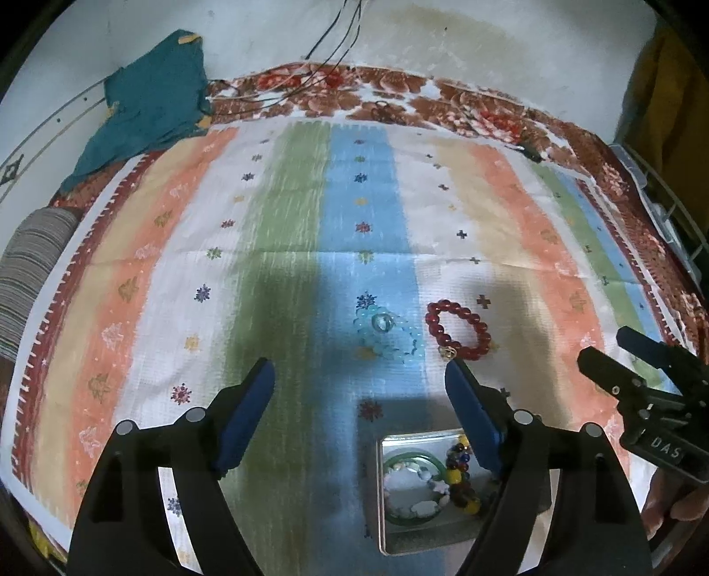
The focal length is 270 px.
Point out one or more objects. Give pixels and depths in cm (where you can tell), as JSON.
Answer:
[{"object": "clear blue bead bracelet", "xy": [390, 332]}, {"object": "big striped cloth", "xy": [283, 231], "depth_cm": 33.8}, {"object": "shiny square tin", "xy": [383, 500]}, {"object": "teal cloth", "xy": [150, 106]}, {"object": "green bangle", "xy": [406, 458]}, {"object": "flowery brown cover", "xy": [443, 97], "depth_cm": 63.3}]

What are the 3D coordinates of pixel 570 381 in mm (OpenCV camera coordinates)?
(267, 113, 253)

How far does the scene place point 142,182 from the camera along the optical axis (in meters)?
0.385

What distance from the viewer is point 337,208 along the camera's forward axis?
37.1 centimetres

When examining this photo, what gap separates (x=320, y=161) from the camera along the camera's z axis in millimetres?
433

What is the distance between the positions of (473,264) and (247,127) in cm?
55.3

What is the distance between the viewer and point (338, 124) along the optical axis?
1.726 ft

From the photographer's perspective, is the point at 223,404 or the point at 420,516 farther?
the point at 420,516

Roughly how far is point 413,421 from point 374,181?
1.145 feet

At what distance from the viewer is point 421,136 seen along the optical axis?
53.5 cm

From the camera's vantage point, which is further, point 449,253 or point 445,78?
point 445,78

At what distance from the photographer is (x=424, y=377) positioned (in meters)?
0.252

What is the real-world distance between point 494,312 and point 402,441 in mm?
184

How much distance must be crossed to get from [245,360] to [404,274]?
0.198 m

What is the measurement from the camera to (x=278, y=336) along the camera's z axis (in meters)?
0.258

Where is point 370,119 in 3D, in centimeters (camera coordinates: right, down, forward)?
(2.8, -41.8, 56.6)

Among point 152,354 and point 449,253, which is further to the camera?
point 449,253

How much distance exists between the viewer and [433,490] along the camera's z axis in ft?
0.616
